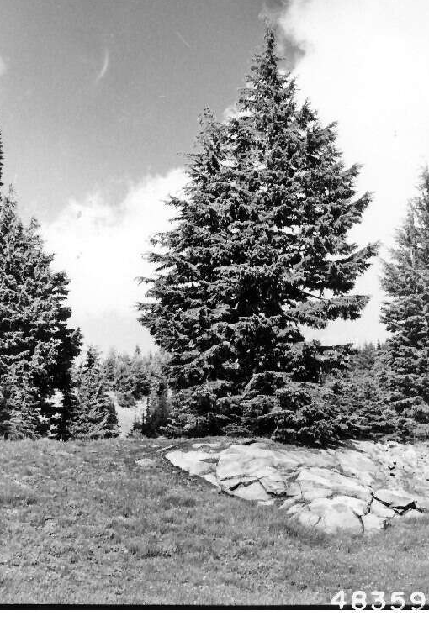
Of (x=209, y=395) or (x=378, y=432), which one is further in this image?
(x=378, y=432)

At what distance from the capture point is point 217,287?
1622 cm

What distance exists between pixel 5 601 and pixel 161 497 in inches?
160

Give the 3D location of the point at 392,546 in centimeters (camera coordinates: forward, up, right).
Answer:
(986, -516, 408)

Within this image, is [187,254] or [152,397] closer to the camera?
[187,254]

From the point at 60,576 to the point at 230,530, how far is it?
148 inches

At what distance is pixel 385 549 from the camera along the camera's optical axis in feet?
31.9

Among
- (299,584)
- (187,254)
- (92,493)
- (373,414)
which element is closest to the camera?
(299,584)

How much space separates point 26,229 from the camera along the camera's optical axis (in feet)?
79.8

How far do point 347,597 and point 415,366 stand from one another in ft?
48.2

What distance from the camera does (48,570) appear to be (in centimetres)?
844

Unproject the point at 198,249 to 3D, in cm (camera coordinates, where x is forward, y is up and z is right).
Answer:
(1749, 302, -69)

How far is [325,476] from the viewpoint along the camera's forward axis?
12079mm

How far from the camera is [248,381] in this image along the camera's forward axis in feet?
52.6

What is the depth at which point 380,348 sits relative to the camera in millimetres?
27293

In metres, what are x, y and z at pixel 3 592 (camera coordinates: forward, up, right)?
(8.13, -5.11, -3.96)

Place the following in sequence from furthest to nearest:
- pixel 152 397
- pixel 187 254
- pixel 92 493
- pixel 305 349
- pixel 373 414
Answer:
pixel 152 397 > pixel 373 414 > pixel 187 254 > pixel 305 349 > pixel 92 493

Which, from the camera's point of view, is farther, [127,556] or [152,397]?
[152,397]

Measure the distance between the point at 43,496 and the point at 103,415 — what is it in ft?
104

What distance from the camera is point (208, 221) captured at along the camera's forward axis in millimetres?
18520

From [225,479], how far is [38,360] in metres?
14.8

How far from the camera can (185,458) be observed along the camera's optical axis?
44.2 ft

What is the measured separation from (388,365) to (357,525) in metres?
15.2
